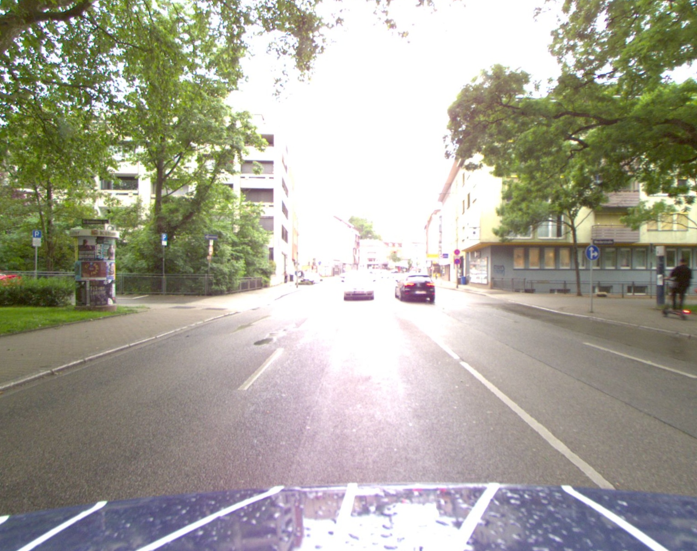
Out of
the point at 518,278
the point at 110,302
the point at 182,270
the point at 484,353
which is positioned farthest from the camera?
the point at 518,278

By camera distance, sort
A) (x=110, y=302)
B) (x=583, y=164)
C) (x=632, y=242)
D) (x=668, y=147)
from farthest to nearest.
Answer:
(x=632, y=242) → (x=583, y=164) → (x=668, y=147) → (x=110, y=302)

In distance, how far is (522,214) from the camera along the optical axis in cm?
2344

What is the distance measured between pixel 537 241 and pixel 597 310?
17418mm

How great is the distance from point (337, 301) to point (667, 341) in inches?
584

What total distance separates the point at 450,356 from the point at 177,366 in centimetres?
508

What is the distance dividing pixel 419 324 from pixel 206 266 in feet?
62.0

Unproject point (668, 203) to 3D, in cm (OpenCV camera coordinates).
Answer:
(2295, -512, 2965)

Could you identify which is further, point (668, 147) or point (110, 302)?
point (668, 147)

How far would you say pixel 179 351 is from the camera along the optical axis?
913 cm

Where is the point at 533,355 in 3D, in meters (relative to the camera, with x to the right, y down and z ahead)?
(3.62, 1.56, 8.14)

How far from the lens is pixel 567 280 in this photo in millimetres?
34474

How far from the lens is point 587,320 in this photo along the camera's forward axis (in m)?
15.0

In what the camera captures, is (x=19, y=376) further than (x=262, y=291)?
No

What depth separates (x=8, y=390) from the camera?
5996mm

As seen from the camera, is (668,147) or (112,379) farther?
(668,147)

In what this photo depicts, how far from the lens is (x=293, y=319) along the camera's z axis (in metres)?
14.8

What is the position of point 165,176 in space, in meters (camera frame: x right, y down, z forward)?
(-12.33, -6.64, 28.33)

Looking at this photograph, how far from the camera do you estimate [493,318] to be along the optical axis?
14.4 metres

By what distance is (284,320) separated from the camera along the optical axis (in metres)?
14.6

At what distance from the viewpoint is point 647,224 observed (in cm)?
3353

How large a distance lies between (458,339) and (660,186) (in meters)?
22.5

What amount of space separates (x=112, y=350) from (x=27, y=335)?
2.89 meters
